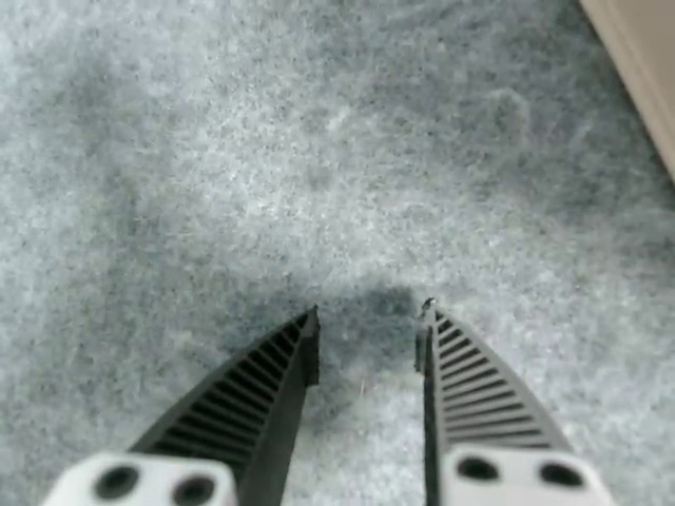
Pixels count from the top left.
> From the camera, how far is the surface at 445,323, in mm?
Around 115 millimetres.
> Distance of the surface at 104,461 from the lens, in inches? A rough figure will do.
3 inches.
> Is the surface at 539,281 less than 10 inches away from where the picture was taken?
Yes.
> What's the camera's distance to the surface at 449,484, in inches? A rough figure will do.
Close to 3 inches.
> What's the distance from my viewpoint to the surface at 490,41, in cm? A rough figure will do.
Around 13 centimetres.
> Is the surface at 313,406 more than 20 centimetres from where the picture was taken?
No.
